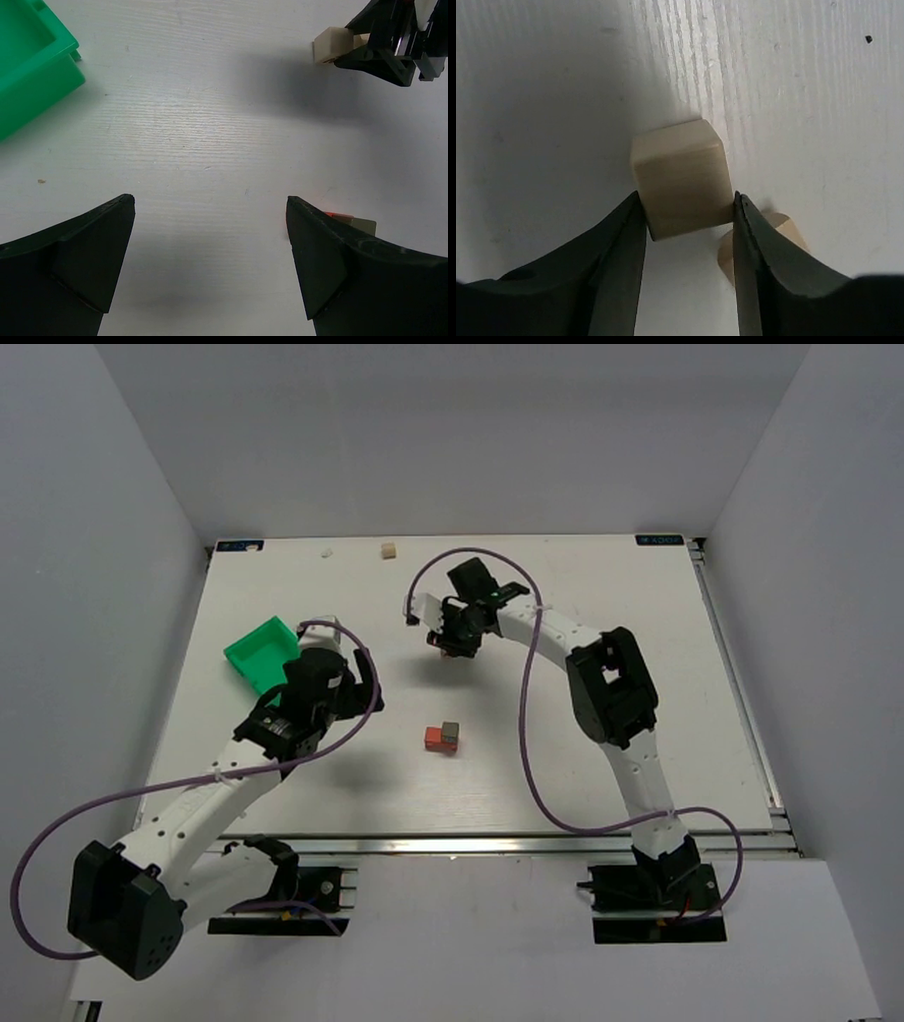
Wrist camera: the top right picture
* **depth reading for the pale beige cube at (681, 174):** 12.7 cm
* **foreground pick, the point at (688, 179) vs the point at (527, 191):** The point at (688, 179)
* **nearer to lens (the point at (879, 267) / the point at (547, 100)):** The point at (547, 100)
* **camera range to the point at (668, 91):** 15.0 cm
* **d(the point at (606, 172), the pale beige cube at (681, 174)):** 4.1 cm
